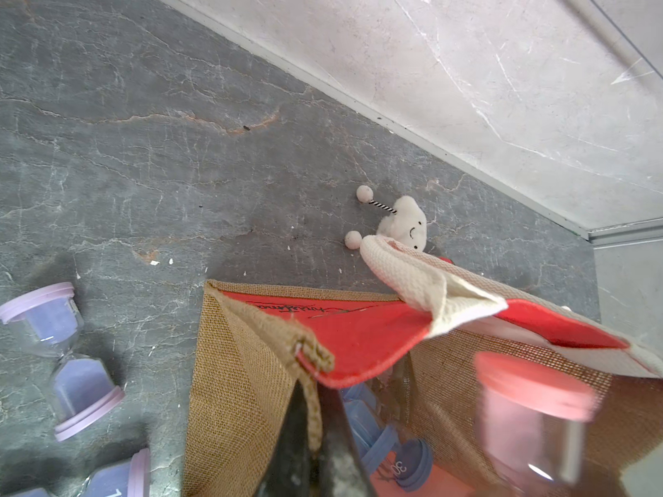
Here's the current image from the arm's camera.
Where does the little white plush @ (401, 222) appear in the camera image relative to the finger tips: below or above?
above

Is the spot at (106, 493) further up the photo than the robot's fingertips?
no

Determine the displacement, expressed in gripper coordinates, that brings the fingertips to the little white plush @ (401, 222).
10.8 cm right / 5.4 cm down / 26.0 cm forward

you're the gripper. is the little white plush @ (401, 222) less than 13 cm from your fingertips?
no

